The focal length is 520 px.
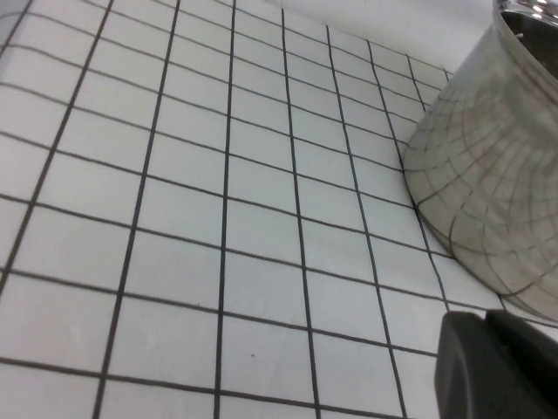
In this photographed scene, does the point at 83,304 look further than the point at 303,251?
No

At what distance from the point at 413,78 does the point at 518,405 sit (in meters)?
0.451

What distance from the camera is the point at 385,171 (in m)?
0.370

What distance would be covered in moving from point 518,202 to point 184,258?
183mm

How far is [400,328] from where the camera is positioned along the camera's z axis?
27.7cm

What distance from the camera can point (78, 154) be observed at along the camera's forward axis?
26.7 centimetres

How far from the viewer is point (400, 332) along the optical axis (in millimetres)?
276

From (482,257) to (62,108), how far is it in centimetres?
25.4

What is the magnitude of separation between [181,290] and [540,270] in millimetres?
202

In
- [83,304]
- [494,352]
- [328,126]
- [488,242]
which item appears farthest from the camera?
[328,126]

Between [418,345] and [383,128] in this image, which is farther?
[383,128]

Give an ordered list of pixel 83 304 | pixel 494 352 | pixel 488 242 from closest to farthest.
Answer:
pixel 494 352 → pixel 83 304 → pixel 488 242

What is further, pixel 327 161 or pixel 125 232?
pixel 327 161

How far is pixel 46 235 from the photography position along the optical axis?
0.754 ft

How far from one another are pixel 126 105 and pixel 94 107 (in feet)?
0.064

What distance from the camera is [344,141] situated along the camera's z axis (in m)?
0.375

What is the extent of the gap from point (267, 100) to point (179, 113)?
0.074m

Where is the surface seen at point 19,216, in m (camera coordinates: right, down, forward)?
(-0.111, 0.000, 0.231)

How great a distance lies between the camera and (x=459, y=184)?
1.045 ft

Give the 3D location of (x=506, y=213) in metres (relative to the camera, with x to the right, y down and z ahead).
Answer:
(0.129, -0.002, 0.298)

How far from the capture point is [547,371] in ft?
0.285

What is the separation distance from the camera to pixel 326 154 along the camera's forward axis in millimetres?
356

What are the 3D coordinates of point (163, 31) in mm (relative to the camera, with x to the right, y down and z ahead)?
(-80, -132, 376)
